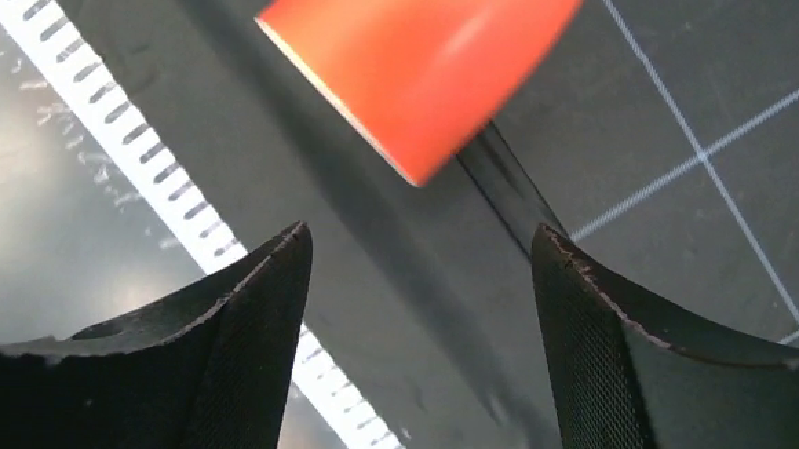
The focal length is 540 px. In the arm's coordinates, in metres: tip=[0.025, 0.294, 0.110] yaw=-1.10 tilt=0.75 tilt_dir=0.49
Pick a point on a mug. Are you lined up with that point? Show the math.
Mug: at (433, 10)
Going straight down, the gripper lands at: (427, 188)
Gap right in the picture ≈ 0.002 m
Gap up in the picture ≈ 0.066 m
Picture right, in the arm's axes = (cos(yaw), sin(yaw)) = (cos(-1.10), sin(-1.10)) = (0.454, -0.891)
Picture up, in the arm's axes = (-sin(yaw), cos(yaw)) = (0.891, 0.454)
Move = gap right × picture right + gap up × picture up = 0.002 × (0.454, -0.891) + 0.066 × (0.891, 0.454) = (0.060, 0.028) m
Target = tip + move = (0.025, 0.294) + (0.060, 0.028) = (0.085, 0.322) m
Distance to move = √(0.060² + 0.028²) = 0.066 m
Lined up (within 0.02 m)? 0.066 ≥ 0.02, so no
